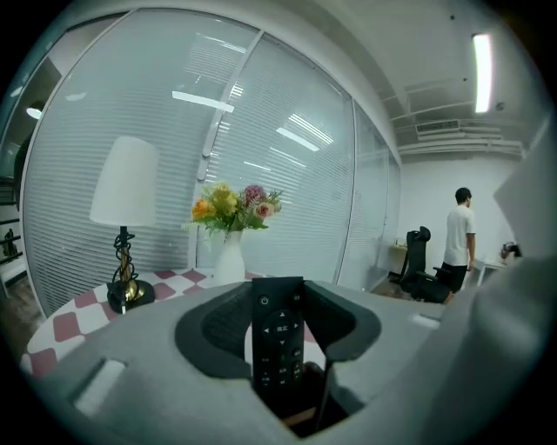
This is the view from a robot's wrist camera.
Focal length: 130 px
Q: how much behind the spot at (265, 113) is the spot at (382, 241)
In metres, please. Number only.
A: 1.07
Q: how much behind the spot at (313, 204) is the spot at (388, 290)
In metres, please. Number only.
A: 0.89
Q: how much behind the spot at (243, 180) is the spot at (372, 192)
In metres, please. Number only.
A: 0.71
